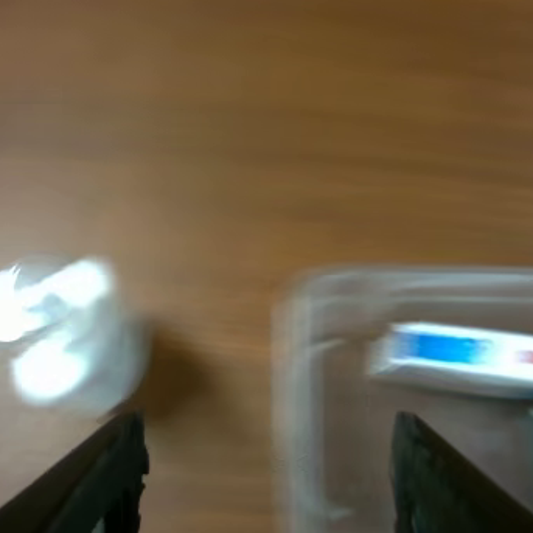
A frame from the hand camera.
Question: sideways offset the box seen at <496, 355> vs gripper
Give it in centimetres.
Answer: 12.1 right

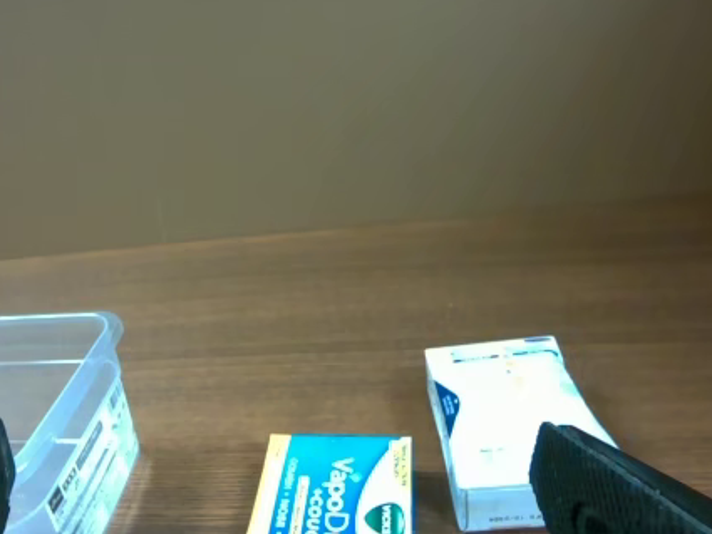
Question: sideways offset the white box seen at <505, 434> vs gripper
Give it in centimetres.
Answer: 10.9 right

